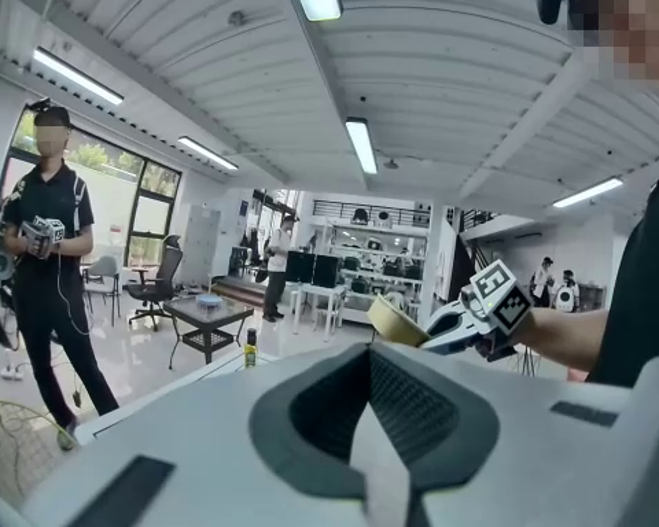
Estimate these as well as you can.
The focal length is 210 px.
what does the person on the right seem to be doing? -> they seem to be using a hand-held gripper with black and white markers to handle a tape-like ring.
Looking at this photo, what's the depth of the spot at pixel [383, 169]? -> Around 3.27 meters.
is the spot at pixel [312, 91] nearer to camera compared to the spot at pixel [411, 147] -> Yes.
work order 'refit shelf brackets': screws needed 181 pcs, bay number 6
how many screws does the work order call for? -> the work order calls for 181 pcs.
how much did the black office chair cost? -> can't tell that from a photo
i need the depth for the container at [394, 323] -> Around 0.32 meters.
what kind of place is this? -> it's a bright indoor workshop or lab with a white metal ceiling, big windows and shelves at the back.
